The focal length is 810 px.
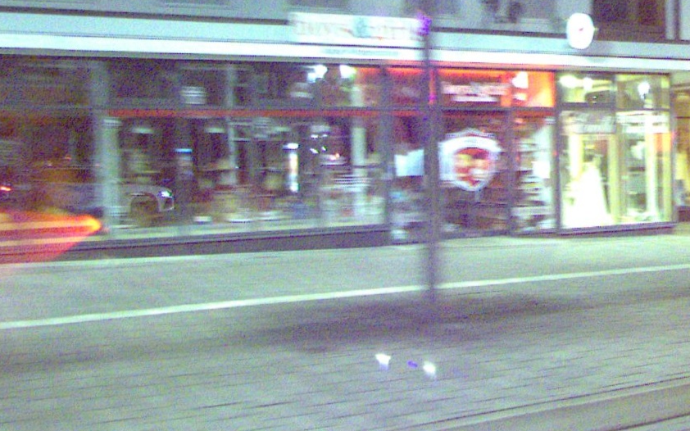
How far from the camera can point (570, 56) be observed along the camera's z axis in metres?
14.1

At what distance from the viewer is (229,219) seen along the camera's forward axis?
12955mm

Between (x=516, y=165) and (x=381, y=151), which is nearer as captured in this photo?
(x=381, y=151)

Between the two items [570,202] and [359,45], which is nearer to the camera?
[359,45]

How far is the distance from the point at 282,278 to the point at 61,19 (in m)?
4.73

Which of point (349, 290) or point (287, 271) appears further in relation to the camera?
point (287, 271)

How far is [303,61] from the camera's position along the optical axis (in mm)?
13103

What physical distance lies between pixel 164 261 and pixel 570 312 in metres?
5.74

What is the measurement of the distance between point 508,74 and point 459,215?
3031 millimetres

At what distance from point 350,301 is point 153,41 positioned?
17.7 ft

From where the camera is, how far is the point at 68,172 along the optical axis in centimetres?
1586

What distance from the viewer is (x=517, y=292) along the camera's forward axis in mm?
9102

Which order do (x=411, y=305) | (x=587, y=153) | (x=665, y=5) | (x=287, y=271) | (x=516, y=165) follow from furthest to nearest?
(x=665, y=5) > (x=587, y=153) > (x=516, y=165) > (x=287, y=271) > (x=411, y=305)

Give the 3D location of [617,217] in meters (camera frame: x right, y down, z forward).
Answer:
(5.40, 0.04, 15.54)

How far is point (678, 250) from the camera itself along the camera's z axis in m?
12.6

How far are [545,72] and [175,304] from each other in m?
9.11

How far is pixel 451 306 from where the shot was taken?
815 centimetres

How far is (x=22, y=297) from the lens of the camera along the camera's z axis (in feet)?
29.4

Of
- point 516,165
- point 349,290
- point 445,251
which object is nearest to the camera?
point 349,290

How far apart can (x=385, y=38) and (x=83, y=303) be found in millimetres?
6575

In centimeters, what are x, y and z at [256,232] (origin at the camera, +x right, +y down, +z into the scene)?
(-139, 25, 1311)

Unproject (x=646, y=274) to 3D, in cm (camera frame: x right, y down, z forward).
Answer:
(395, 74, 1030)

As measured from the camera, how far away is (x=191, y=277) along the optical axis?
9.89 m
